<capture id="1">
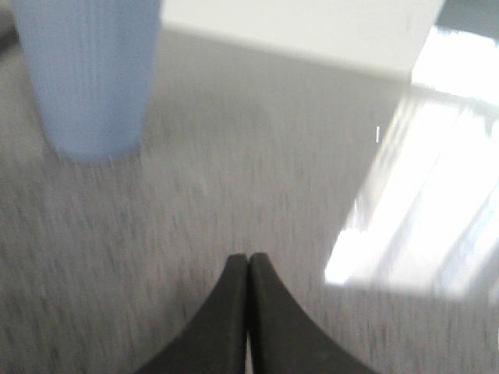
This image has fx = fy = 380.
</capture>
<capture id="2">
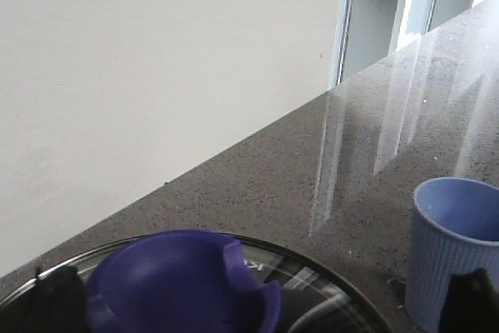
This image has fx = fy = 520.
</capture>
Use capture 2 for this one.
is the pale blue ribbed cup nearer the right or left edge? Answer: right
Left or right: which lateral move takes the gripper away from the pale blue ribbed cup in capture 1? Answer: right
